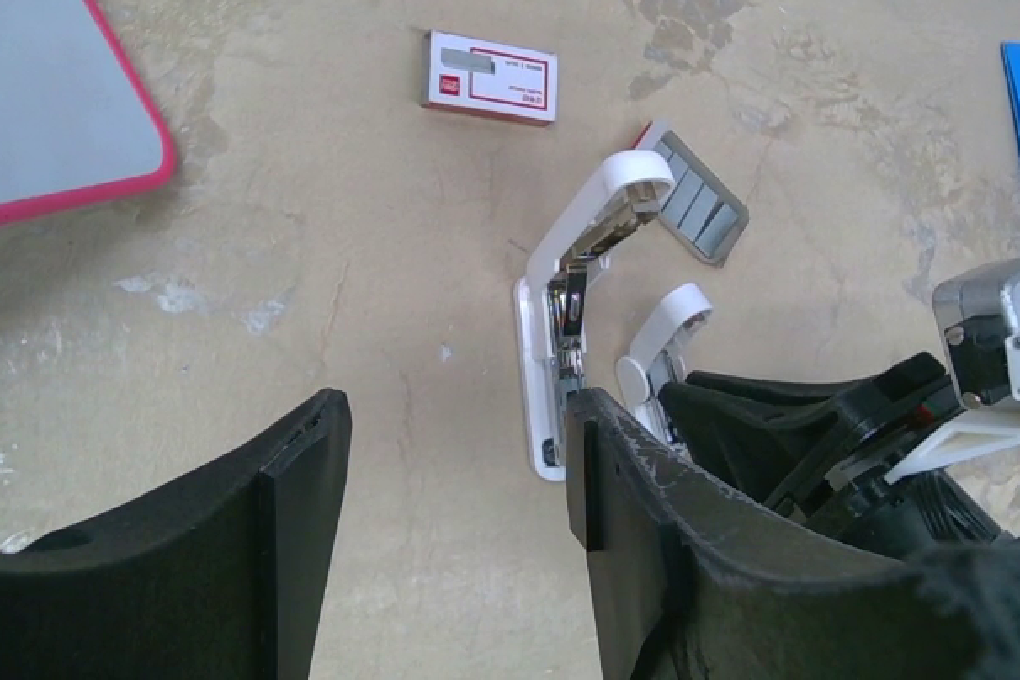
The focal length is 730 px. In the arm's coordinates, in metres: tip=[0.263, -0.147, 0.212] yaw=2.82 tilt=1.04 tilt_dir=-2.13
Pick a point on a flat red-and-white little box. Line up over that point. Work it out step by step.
Flat red-and-white little box: at (490, 78)
Going straight down, the gripper lands at: (320, 401)
Gap right in the image ≈ 0.073 m
Gap up in the image ≈ 0.160 m
Image right, in the arm's axes = (cos(yaw), sin(yaw)) = (cos(2.82), sin(2.82)) = (-0.949, 0.316)
Image up, in the arm's axes = (-sin(yaw), cos(yaw)) = (-0.316, -0.949)
Move = gap right * image right + gap up * image up = 0.073 * (-0.949, 0.316) + 0.160 * (-0.316, -0.949) = (-0.120, -0.129) m
New position = tip + move = (0.263, -0.147) + (-0.120, -0.129) = (0.143, -0.276) m
Length of the move = sqrt((-0.120)^2 + (-0.129)^2) = 0.176 m
Lined up to begin with (within 0.02 m)? 0.176 >= 0.02, so no
